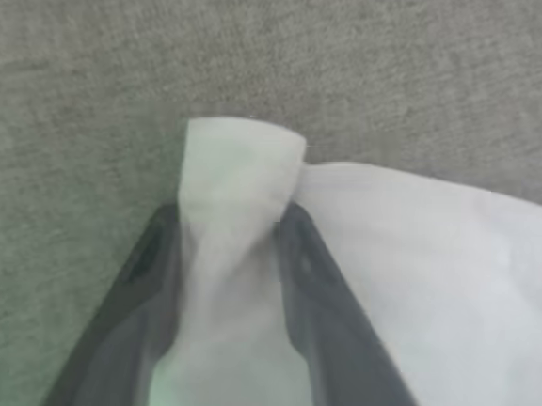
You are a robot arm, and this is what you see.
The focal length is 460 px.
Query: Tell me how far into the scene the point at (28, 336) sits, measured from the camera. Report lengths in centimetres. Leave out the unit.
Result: 8.1
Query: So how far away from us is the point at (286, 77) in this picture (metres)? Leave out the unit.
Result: 0.084
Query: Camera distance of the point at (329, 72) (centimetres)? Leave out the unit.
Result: 8.6
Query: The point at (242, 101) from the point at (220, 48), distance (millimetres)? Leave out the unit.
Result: 10
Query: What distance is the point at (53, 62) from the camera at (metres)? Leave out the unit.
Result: 0.073
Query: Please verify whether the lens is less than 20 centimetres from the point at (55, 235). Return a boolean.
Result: True
